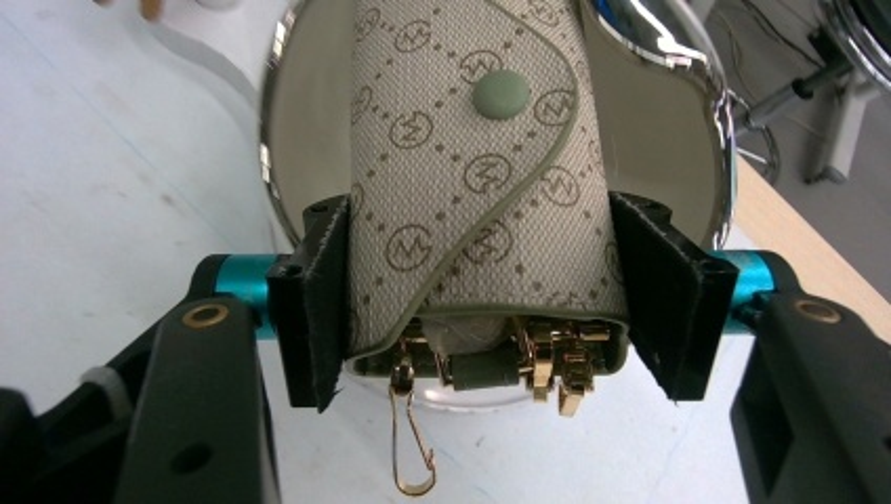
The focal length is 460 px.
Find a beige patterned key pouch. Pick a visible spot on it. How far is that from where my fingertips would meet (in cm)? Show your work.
Where the fingertips would meet: at (481, 278), depth ≈ 11.2 cm
Beige patterned key pouch: at (484, 240), depth ≈ 8.4 cm
Ahead = object depth - fingertip depth = 8.4 - 11.2 = -2.8 cm
Right of the fingertips ≈ -0.2 cm
Down from the fingertips ≈ -0.9 cm
Distance = √(ahead² + right² + down²) = √((-2.8)² + (-0.2)² + (-0.9)²) = 2.9 cm
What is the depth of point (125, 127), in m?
0.18
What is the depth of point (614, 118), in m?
0.12
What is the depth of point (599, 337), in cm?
8.8
